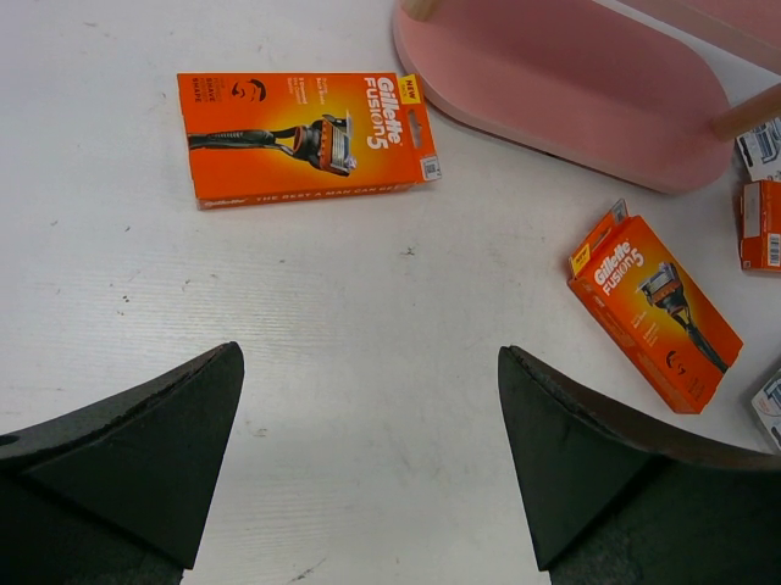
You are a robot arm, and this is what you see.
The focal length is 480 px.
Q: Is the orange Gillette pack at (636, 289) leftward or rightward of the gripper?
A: I'm going with right.
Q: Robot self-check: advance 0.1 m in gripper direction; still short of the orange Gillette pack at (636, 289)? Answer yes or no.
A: yes
